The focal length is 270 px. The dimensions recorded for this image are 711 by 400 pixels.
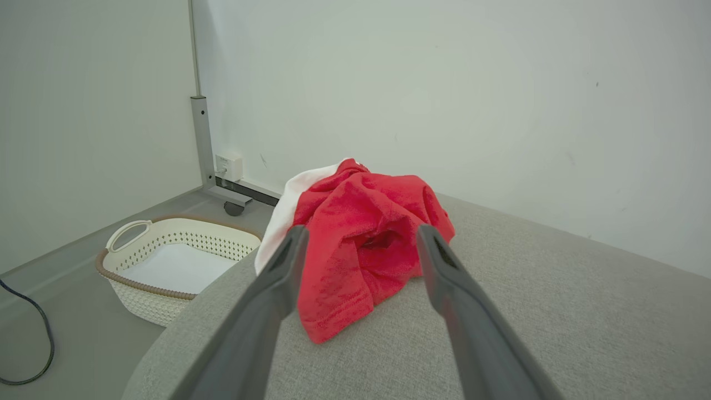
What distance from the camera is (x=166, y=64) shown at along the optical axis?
0.703 m

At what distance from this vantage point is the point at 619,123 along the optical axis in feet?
1.826

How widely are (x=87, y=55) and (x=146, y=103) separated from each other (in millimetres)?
161

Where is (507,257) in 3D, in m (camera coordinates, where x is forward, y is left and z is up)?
(0.297, -0.167, -0.070)

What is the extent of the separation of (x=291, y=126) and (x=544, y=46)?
682 millimetres

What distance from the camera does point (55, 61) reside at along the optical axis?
495mm

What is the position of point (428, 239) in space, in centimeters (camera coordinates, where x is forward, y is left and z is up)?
(9.1, -2.5, -1.5)

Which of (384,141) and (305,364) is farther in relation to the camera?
(384,141)

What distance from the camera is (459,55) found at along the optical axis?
0.618m

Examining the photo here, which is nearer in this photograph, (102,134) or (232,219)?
(102,134)

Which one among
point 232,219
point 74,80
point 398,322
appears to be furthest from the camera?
point 232,219

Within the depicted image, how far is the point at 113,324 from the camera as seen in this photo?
1.766 ft

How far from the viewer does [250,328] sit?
63 millimetres

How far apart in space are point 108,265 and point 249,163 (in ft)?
1.793

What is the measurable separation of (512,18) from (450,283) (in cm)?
69.2

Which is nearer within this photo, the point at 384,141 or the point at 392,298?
the point at 392,298

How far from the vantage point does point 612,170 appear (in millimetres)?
595

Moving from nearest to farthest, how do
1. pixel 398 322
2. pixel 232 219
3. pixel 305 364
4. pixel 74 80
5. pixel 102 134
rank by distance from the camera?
1. pixel 305 364
2. pixel 398 322
3. pixel 74 80
4. pixel 102 134
5. pixel 232 219

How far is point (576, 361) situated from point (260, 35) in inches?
36.42

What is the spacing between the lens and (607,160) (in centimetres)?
59.1

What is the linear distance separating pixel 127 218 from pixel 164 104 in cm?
33.4

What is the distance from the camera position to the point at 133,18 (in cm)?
59.5

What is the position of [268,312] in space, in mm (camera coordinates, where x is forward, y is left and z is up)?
(69, 22, -30)
